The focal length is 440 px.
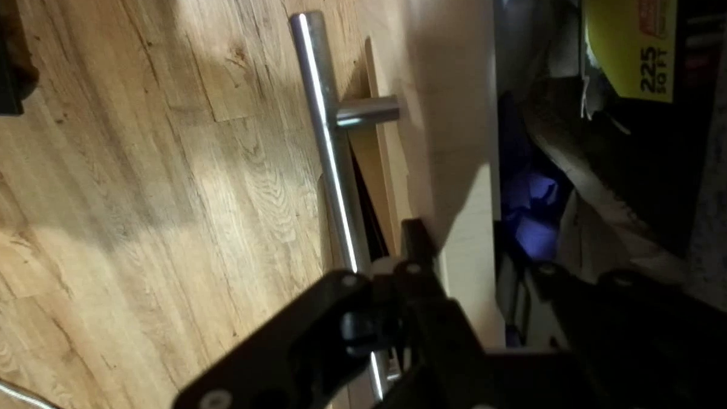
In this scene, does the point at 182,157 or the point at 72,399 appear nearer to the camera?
the point at 182,157

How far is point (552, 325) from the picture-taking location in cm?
10.2

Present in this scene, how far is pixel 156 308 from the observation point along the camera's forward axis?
1060 mm

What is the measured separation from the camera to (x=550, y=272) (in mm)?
125

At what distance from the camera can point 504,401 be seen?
0.238ft

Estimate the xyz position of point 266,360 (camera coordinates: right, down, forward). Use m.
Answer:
(-0.020, 0.032, 0.091)

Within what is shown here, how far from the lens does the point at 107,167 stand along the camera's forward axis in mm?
914

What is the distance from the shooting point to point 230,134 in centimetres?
91.9

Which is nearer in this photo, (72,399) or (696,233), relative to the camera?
(696,233)

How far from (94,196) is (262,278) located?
0.394 m

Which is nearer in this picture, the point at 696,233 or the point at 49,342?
the point at 696,233

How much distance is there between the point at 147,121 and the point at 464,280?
34.94 inches

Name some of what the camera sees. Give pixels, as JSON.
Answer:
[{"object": "handle", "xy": [337, 164]}]

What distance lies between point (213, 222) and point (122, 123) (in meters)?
0.268

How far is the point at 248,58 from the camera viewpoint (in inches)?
34.09

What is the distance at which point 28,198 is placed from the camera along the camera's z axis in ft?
3.018

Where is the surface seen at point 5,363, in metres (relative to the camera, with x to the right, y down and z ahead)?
(-0.842, 0.374, 1.066)

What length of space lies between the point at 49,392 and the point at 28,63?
0.796 meters
